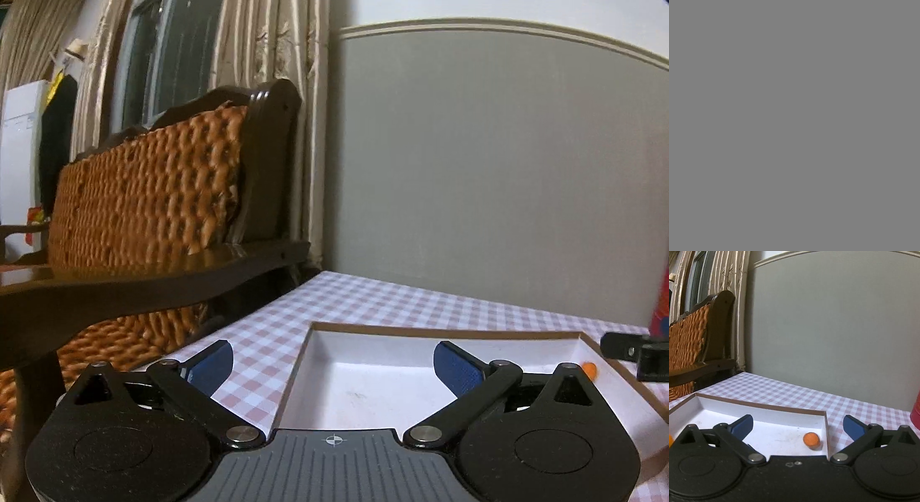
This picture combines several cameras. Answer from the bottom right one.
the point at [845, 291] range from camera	38.5 centimeters
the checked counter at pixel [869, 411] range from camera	35.0 centimeters
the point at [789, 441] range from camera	24.6 centimeters
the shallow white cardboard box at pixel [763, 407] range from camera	28.8 centimeters
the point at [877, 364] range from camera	39.3 centimeters
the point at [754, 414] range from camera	29.4 centimeters
